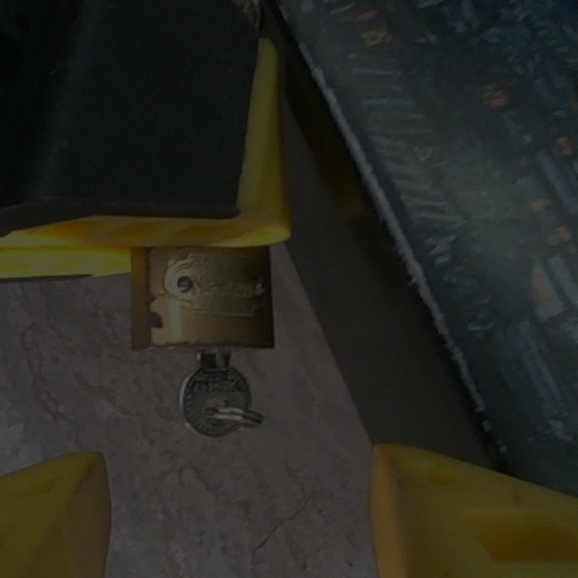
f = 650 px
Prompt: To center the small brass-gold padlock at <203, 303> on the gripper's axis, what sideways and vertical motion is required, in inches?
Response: Move the gripper 0.3 in to the left and 0.3 in up.

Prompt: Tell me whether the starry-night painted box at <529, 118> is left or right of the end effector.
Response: I'd say right.

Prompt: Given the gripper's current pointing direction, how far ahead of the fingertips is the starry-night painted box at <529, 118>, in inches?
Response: Roughly 1.4 in ahead of the tips.

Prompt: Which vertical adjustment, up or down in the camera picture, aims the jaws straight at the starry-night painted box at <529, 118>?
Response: Should be up.

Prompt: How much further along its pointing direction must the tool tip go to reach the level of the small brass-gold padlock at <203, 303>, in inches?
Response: 1.4 in from the fingertips.

